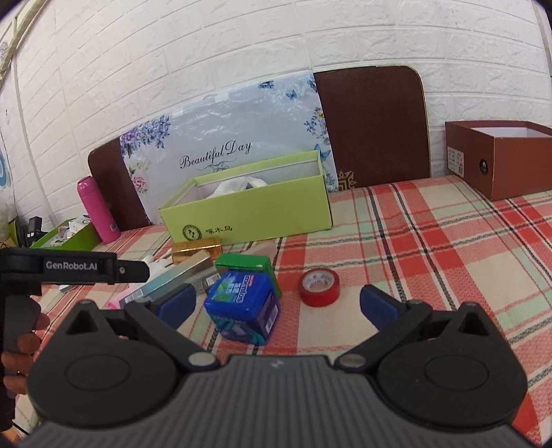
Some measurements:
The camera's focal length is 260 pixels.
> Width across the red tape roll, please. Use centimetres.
4.4 cm.
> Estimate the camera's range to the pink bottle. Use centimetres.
58.0 cm.
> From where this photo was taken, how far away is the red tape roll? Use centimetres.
27.2 cm.
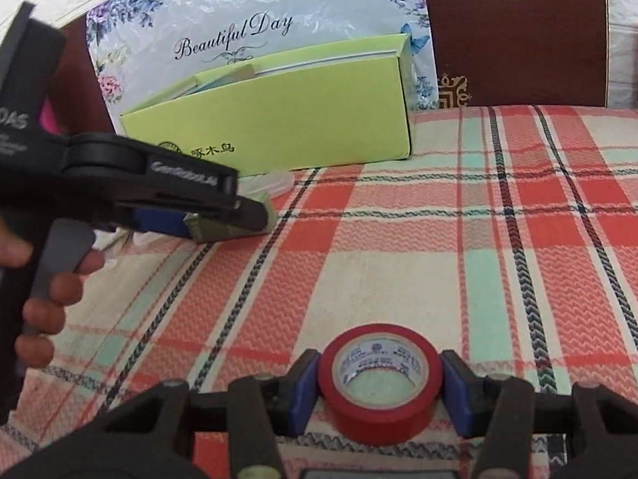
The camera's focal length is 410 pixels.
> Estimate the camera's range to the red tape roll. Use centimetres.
14.8 cm.
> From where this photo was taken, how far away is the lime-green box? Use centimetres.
30.7 cm.
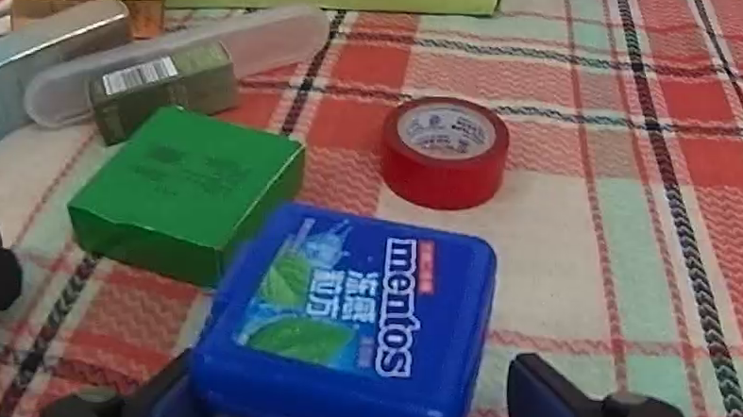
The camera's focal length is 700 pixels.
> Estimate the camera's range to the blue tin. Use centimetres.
11.4 cm.
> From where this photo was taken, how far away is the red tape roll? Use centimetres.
24.6 cm.
